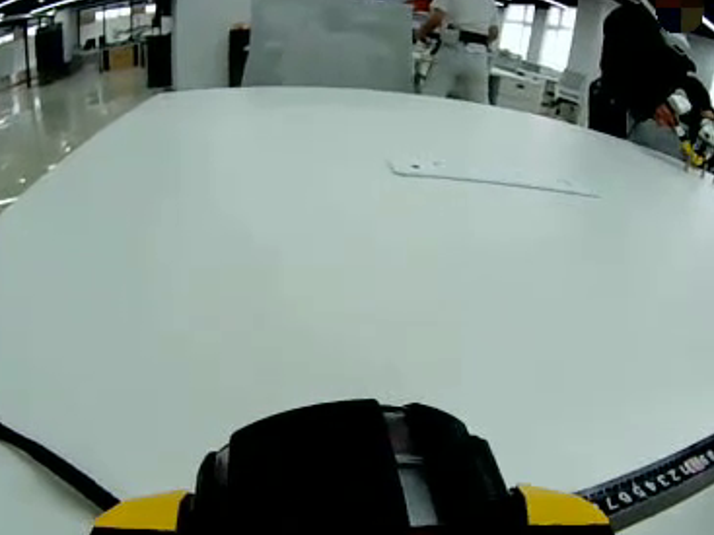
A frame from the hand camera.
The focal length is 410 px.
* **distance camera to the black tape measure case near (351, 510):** 6.6 centimetres
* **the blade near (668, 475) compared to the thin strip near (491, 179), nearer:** the blade
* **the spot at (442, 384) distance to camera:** 20.6 centimetres
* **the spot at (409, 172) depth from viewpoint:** 47.2 centimetres
